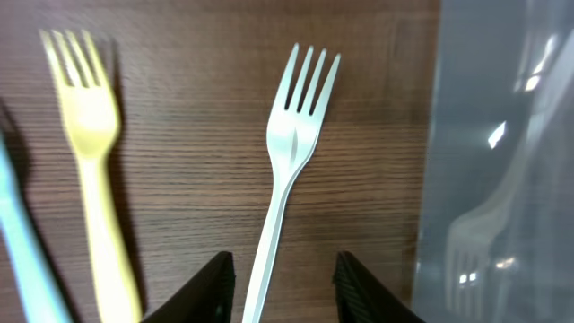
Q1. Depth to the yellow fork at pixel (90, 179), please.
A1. From the viewpoint of this photo, the yellow fork at pixel (90, 179) is 14.3 cm away.

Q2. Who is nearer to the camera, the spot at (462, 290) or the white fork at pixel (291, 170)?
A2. Looking at the spot at (462, 290) and the white fork at pixel (291, 170), what sits nearer the lens is the white fork at pixel (291, 170).

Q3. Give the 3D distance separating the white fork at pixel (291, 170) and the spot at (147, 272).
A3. The segment joining the white fork at pixel (291, 170) and the spot at (147, 272) has a length of 10.2 cm.

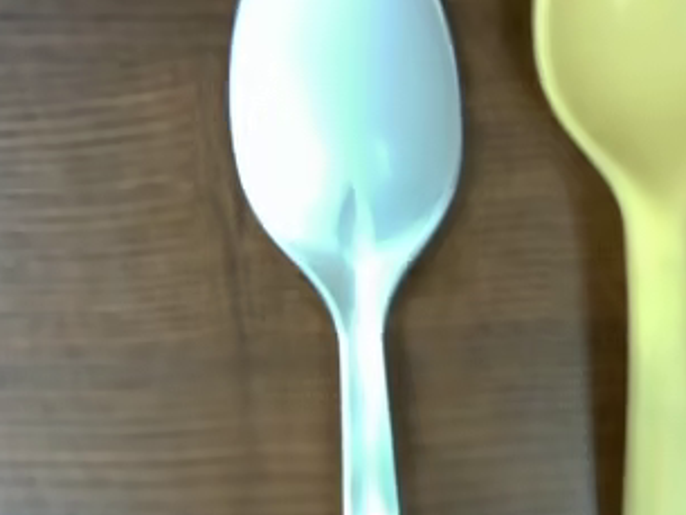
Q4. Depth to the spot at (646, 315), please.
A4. From the viewpoint of this photo, the spot at (646, 315) is 12.2 cm away.

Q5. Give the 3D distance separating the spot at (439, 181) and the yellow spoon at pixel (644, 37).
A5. The segment joining the spot at (439, 181) and the yellow spoon at pixel (644, 37) has a length of 3.8 cm.

